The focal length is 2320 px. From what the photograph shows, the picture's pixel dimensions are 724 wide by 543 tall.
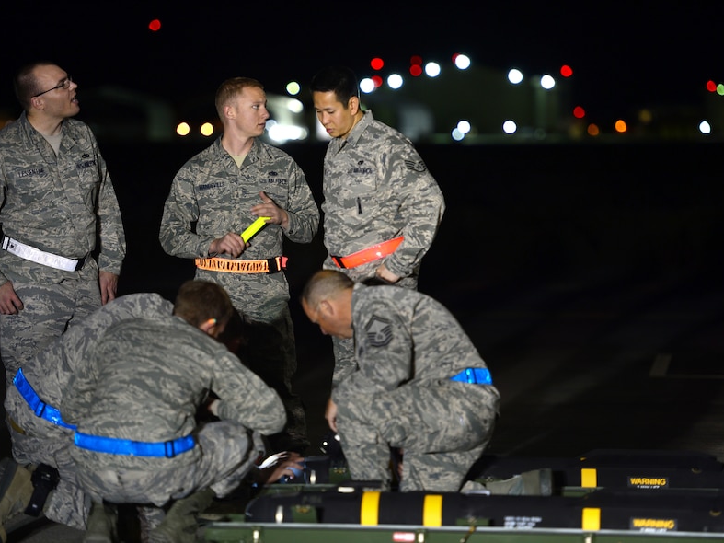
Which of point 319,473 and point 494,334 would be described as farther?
point 494,334

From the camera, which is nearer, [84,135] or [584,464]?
[584,464]

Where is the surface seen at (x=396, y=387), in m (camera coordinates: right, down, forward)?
(0.14, 0.48, 9.64)

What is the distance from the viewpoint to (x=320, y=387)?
17.3 m

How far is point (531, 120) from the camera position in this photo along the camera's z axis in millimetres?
63806

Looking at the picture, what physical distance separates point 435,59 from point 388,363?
215 feet

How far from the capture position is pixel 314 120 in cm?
7188

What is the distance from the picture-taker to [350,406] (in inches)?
377

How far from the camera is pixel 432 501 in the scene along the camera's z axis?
8609 millimetres

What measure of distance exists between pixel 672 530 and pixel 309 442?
5.80 meters

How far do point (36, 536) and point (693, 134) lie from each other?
57.7 meters

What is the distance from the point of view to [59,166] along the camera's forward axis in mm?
12244

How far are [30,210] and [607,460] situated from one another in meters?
3.51

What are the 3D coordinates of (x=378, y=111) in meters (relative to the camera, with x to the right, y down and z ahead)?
(0.44, -4.20, 61.06)

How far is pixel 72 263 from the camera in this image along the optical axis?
12119mm

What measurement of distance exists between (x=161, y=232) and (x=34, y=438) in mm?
2471

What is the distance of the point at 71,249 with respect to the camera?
1217 centimetres

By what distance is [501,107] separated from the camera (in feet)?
211

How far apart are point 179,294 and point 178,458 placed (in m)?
0.88

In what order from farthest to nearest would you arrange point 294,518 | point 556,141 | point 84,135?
point 556,141 → point 84,135 → point 294,518

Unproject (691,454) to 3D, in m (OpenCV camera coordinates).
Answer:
(1.48, 0.82, 10.42)

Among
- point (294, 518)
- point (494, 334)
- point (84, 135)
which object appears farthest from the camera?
point (494, 334)
